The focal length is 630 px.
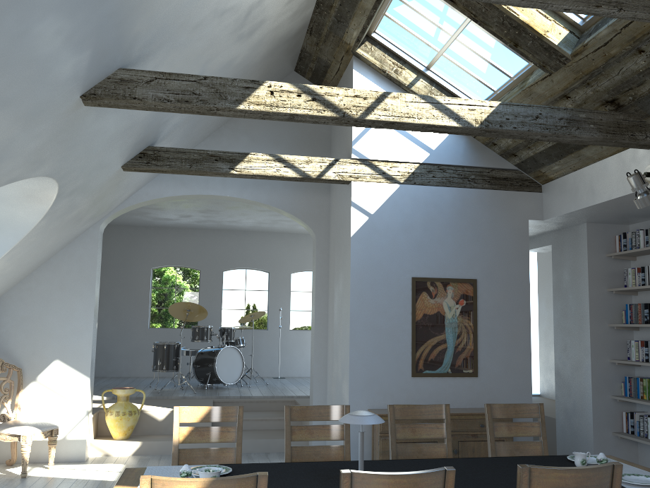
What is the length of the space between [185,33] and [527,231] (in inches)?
167

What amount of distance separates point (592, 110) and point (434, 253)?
2.29 meters

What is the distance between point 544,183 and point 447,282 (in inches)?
63.5

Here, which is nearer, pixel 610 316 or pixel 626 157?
pixel 626 157

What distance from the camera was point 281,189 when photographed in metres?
7.83

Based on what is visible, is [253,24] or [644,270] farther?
[644,270]

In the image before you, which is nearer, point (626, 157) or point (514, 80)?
point (626, 157)

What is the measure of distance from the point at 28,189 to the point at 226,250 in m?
7.24

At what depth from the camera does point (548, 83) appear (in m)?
5.40

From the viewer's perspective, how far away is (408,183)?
6799 mm

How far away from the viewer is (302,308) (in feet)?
42.6

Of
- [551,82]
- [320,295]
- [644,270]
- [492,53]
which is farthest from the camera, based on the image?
[320,295]

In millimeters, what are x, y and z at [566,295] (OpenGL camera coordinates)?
(2894, -618, -7441)

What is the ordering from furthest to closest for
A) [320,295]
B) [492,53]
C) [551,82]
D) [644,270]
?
[320,295] > [644,270] > [492,53] > [551,82]

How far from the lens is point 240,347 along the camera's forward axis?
1111 cm

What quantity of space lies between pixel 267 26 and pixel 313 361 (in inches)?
155

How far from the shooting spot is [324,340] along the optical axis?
7687mm

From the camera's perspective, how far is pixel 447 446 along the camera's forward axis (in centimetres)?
444

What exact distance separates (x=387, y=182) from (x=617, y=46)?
2741 mm

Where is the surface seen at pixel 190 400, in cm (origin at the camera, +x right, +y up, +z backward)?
(-191, -222, -891)

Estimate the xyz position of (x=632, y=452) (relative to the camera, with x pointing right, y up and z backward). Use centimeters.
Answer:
(341, -231, -685)

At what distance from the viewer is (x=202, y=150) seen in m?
6.45

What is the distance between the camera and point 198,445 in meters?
7.53
